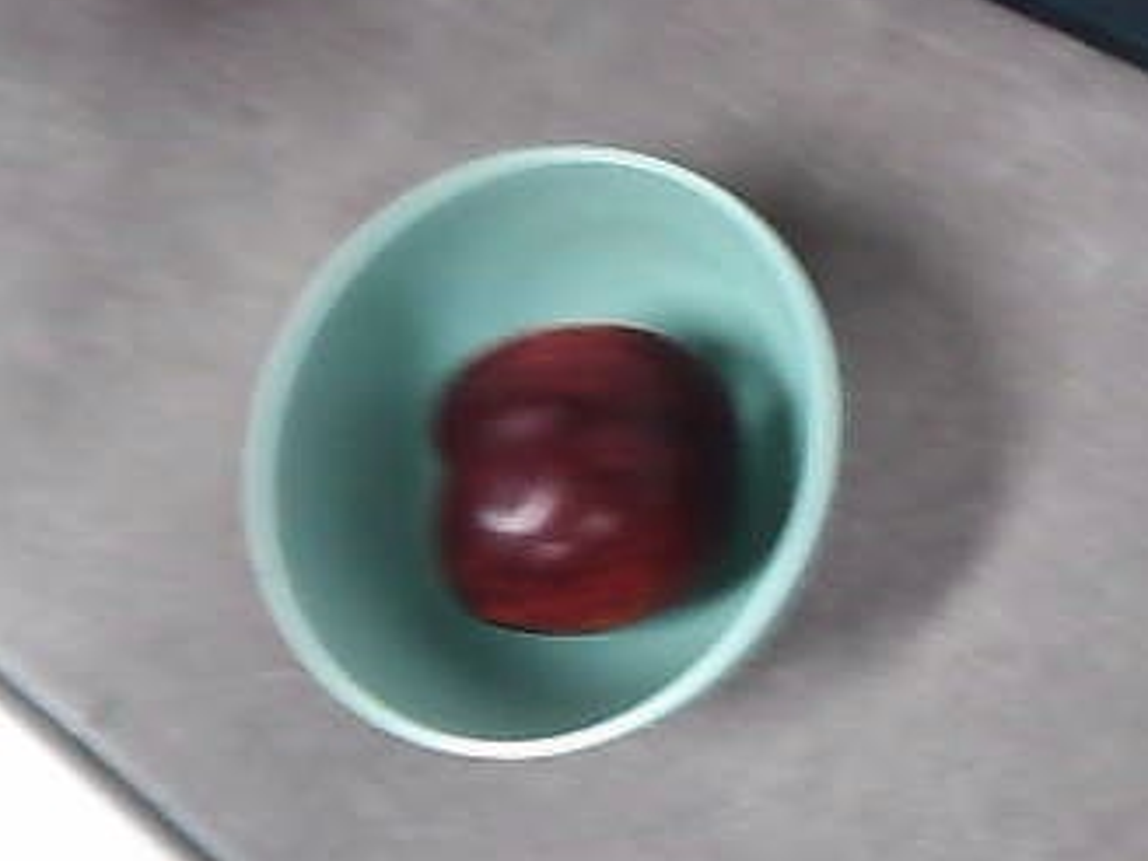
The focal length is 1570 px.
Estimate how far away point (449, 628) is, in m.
0.335
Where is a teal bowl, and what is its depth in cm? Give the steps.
Location: (561, 236)
Edge pixels: (250, 453), (838, 453)
Size in the image = 838 - 250 = 588 px
Physical size: about 11.7 cm
Depth = focal length * physical size / size in the image = 1570 * 11.7 / 588 = 31.2 cm
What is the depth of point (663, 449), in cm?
30.1
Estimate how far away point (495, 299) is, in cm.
34.1
